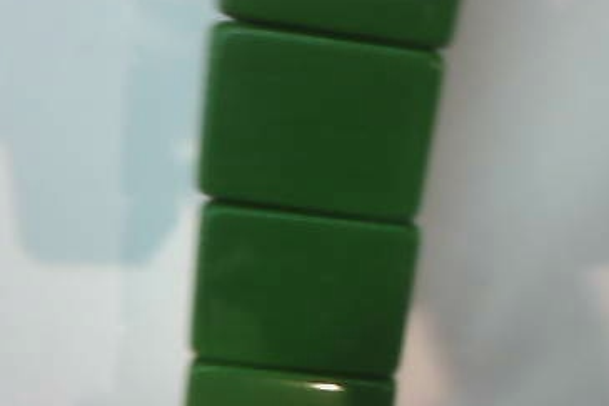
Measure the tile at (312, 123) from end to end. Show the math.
True span ~ 4.2 cm
Opposite edges: (206, 108), (429, 140)
Span in the image = sqrt((429 - 206)**2 + (140 - 108)**2) = 225 px
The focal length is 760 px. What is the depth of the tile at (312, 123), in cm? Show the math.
Depth = focal length * true span / span in the image = 760 * 4.2 / 225 = 14.2 cm
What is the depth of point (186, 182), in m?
0.19
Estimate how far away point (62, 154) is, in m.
0.19
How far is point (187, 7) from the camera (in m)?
0.18
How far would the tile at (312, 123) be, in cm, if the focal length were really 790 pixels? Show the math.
Depth = focal length * true span / span in the image = 790 * 4.2 / 225 = 14.7 cm
